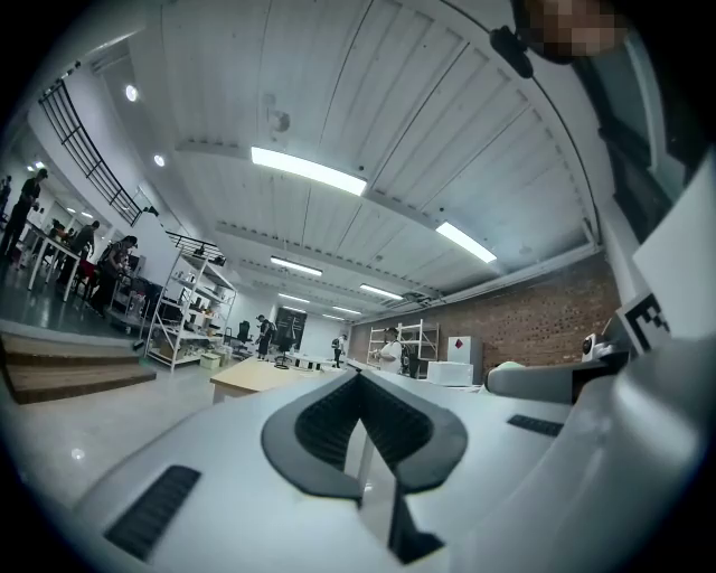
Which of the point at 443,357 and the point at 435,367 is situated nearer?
the point at 435,367

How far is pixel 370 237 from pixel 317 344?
14.201 ft

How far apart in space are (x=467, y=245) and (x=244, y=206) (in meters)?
3.667

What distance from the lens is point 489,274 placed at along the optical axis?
10.720ft

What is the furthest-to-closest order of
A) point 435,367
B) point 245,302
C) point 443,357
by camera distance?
point 245,302
point 443,357
point 435,367

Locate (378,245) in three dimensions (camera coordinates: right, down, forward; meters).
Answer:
(0.389, -0.798, 3.123)

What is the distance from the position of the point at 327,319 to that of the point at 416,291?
3365 millimetres

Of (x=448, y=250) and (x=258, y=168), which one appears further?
(x=448, y=250)

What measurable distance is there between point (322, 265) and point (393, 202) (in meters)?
2.661

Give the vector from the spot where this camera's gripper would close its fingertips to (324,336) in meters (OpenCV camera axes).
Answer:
(-1.195, 1.690, 5.790)

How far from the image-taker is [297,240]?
11.000 feet

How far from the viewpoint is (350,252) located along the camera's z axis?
137.98 inches

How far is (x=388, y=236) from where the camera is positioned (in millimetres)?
2838

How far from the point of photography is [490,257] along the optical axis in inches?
86.23

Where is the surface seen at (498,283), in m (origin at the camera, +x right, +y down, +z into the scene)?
(2.908, -0.088, 2.928)

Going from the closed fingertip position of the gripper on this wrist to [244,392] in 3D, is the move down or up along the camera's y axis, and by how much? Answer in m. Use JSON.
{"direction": "down", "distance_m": 0.494}

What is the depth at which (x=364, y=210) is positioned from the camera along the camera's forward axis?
7.819 ft

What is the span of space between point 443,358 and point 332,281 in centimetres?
381.2

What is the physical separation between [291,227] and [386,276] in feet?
7.949

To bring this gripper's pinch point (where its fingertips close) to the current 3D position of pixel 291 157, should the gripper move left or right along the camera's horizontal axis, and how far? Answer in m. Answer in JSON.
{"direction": "left", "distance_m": 0.629}

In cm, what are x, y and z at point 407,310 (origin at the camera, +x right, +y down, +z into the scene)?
(165.9, 75.8, 549.9)

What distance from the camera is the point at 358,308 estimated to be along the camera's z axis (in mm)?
5796

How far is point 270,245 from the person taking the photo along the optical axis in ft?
10.838

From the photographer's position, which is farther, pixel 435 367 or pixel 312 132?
pixel 435 367

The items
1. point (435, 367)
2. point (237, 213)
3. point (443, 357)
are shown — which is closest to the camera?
point (435, 367)

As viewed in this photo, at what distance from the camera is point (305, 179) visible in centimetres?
172.0

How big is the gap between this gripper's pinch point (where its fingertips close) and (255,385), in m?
1.049
